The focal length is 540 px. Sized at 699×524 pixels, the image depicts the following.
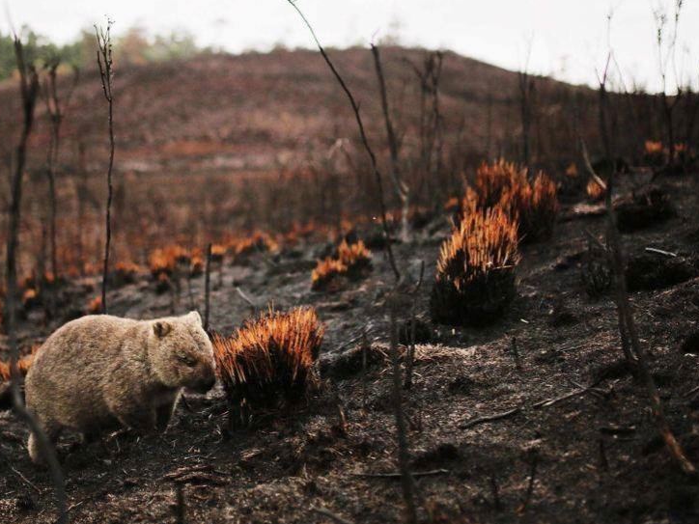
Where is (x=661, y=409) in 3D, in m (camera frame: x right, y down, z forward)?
(1.25, 0.59, 2.11)

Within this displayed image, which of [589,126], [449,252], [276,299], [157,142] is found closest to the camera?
[449,252]

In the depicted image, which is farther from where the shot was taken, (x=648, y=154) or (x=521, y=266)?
(x=648, y=154)

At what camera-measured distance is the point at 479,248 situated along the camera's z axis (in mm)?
4179

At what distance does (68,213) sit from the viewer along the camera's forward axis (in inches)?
877

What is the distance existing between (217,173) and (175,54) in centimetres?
4668

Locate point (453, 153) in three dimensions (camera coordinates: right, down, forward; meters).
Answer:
(2.23, -2.32, 11.45)

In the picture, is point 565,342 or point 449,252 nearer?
point 565,342

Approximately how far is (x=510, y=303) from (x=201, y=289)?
18.7 feet

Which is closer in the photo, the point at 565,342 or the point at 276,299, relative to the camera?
the point at 565,342

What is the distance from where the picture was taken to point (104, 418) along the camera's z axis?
138 inches

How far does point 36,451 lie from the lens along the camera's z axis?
344 centimetres

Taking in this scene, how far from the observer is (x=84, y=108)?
3686cm

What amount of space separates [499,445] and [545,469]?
0.28m

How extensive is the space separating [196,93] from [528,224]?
38.8 meters

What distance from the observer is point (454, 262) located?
430 centimetres

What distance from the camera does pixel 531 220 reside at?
5384 millimetres

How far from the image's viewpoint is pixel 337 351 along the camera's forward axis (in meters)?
4.26

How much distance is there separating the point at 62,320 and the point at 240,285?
8.19 feet

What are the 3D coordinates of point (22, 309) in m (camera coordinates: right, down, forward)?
(-5.26, 0.76, 9.01)

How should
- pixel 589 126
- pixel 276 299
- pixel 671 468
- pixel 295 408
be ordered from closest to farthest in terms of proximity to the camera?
pixel 671 468 → pixel 295 408 → pixel 276 299 → pixel 589 126

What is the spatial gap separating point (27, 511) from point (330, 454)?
5.44ft

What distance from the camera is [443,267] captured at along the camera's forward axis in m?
4.40
